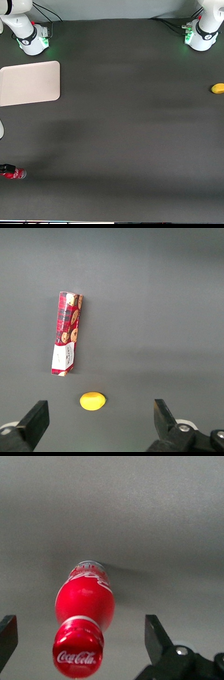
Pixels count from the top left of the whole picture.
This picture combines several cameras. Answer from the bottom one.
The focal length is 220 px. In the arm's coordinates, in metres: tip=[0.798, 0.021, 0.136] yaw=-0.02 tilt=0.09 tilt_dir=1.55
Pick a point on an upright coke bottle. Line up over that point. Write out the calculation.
Upright coke bottle: pixel (84, 626)
Going straight down, the gripper lands at: (78, 619)
Error right in the image ≈ 0.006 m
Error up in the image ≈ 0.006 m (as if seen from straight overhead; perspective puts the point's pixel below the landing spot)
Image right, in the arm's axes = (cos(yaw), sin(yaw)) = (cos(-0.02), sin(-0.02)) = (1.000, -0.020)
Image up, in the arm's axes = (-sin(yaw), cos(yaw)) = (0.020, 1.000)
Move = error right × image right + error up × image up = 0.006 × (1.000, -0.020) + 0.006 × (0.020, 1.000) = (0.006, 0.006) m
Goal = tip + move = (0.798, 0.021) + (0.006, 0.006) = (0.804, 0.027) m
Length of the move = √(0.006² + 0.006²) = 0.008 m
Already lined up (within 0.02 m)? 0.008 < 0.02, so yes
